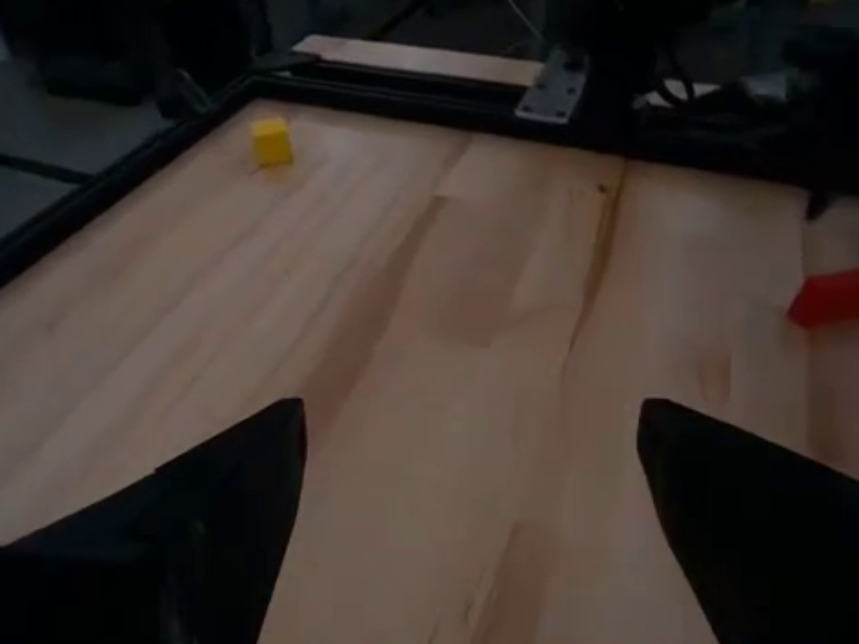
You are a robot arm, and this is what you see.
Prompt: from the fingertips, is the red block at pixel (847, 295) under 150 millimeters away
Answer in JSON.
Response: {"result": false}

